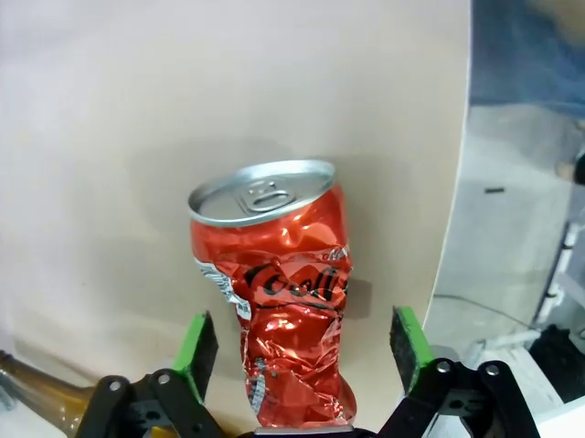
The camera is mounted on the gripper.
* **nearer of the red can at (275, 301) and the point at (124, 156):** red can at (275, 301)
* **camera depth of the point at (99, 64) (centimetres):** 11
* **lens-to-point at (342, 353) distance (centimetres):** 17
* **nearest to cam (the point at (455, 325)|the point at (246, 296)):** point at (246, 296)
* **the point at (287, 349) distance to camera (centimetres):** 10
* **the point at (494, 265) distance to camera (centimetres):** 98
